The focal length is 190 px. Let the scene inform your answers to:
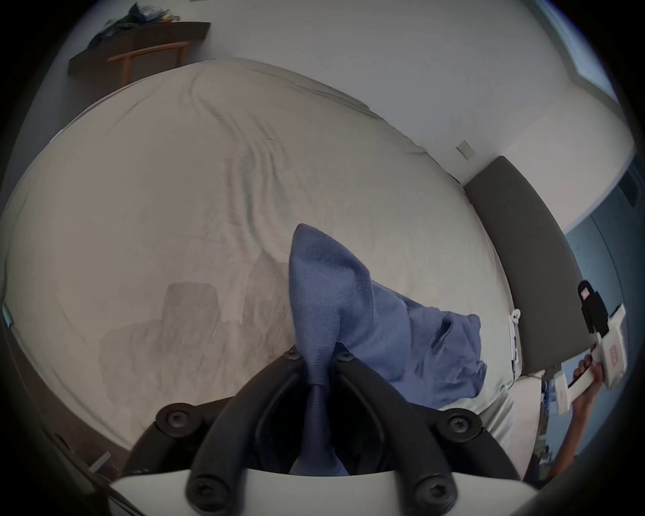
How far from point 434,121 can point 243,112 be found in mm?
1290

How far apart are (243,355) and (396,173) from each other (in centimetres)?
60.6

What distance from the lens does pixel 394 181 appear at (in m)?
0.491

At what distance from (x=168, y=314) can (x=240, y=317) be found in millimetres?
71

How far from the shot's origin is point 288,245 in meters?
0.231

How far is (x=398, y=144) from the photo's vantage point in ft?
2.555

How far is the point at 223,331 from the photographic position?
155 millimetres

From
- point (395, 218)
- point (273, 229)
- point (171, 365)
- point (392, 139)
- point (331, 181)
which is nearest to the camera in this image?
point (171, 365)

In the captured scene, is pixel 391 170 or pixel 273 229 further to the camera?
pixel 391 170

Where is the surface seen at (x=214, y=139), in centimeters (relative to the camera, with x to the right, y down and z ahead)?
(-18.6, -20.6, 25.3)

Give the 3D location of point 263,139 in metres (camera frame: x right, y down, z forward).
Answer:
(-0.114, -0.229, 0.309)

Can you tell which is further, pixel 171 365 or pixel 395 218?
pixel 395 218

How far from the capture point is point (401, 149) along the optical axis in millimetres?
761

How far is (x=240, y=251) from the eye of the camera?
0.197 meters

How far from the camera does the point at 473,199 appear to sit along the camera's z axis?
3.877 ft

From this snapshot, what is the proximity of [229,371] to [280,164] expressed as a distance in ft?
1.002

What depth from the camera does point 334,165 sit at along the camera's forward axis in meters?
0.374

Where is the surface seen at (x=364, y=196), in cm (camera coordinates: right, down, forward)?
(8.6, -12.9, 37.1)

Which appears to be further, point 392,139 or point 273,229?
point 392,139

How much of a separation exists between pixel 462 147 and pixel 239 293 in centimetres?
170.1

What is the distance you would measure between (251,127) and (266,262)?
0.304 m

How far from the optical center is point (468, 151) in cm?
105.6

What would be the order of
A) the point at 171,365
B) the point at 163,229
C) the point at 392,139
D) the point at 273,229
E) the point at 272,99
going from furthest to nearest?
the point at 392,139
the point at 272,99
the point at 273,229
the point at 163,229
the point at 171,365
